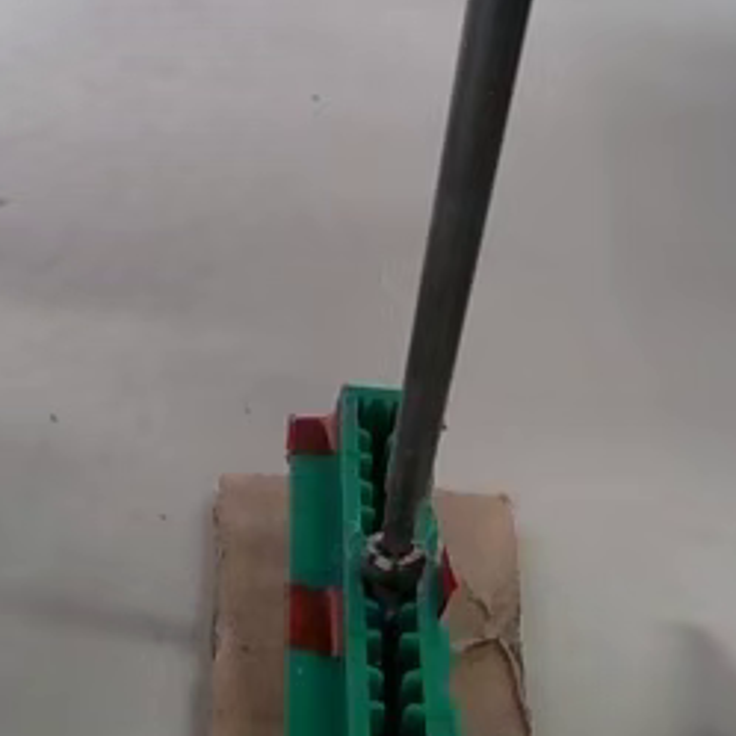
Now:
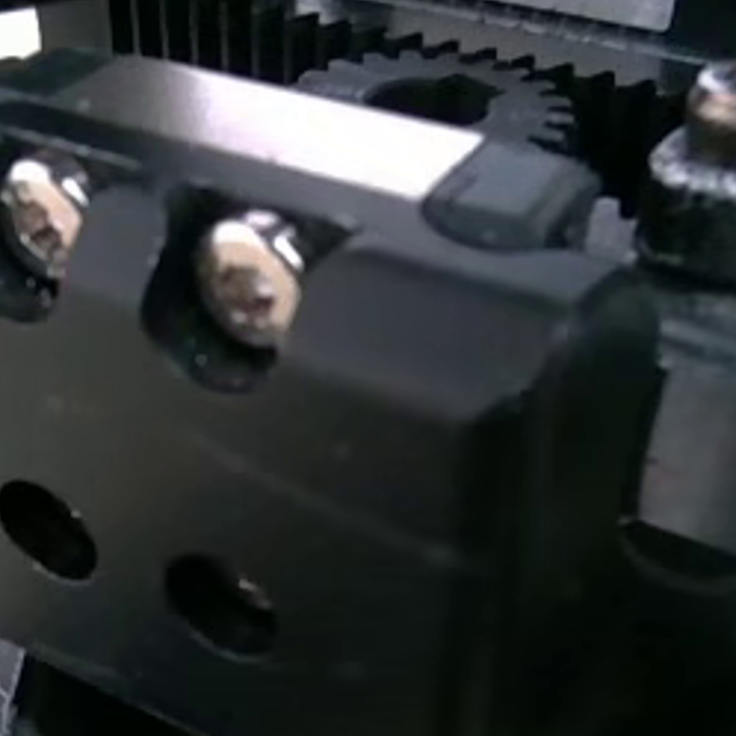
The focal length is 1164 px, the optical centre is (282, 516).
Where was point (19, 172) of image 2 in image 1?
out of view
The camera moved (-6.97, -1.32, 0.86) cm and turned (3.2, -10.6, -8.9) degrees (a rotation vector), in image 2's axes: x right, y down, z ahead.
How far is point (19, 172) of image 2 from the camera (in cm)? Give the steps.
Same point in image 1: out of view, so can't triangulate
Estimated depth ≈ 5.5 cm
